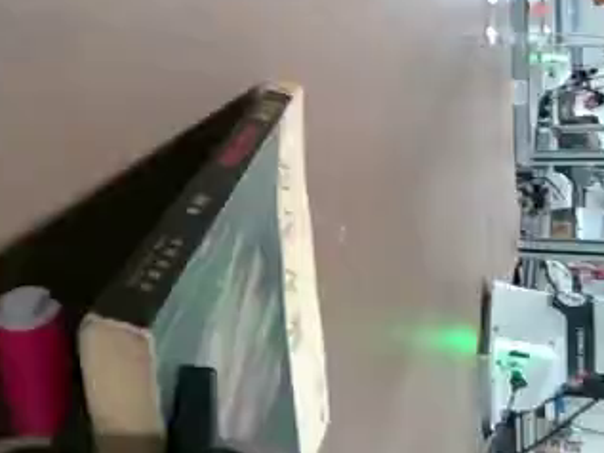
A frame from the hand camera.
The camera sees the surface at (100, 147) at a depth of 199 mm.
The camera sees the surface at (401, 364) at a depth of 597 mm.
In the comparison between the surface at (483, 394) and the book @ (235, 248), the closer to the camera is the book @ (235, 248).
For the surface at (342, 292) versus the surface at (107, 19), closer to the camera is the surface at (107, 19).
The camera sees the surface at (334, 69) at a depth of 413 mm.
The real-world distance between the surface at (342, 292) and the book @ (235, 248) is approximately 247 mm.
